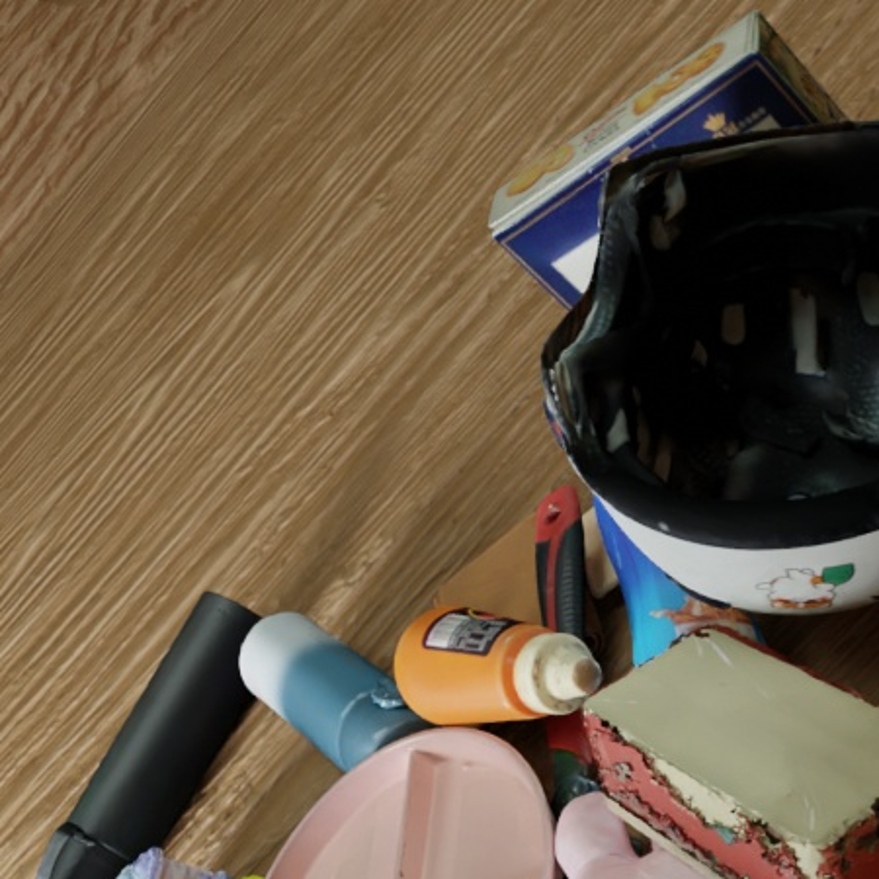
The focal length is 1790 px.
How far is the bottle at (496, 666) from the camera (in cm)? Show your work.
Edges: (391, 666), (600, 666)
True size across the line of sight ≈ 11.0 cm
Apparent size = 600 - 391 = 209 px
Distance from the camera = focal length * true size / apparent size = 1790 * 11.0 / 209 = 94.2 cm
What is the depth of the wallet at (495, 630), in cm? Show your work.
Edges: (558, 487), (557, 718)
True size across the line of sight ≈ 13.5 cm
Apparent size = sqrt((558 - 557)^2 + (718 - 487)^2) = 231 px
Distance from the camera = focal length * true size / apparent size = 1790 * 13.5 / 231 = 104.6 cm
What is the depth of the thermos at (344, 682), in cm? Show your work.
Edges: (252, 626), (390, 744)
True size across the line of sight ≈ 11.2 cm
Apparent size = sqrt((390 - 252)^2 + (744 - 626)^2) = 182 px
Distance from the camera = focal length * true size / apparent size = 1790 * 11.2 / 182 = 110.2 cm
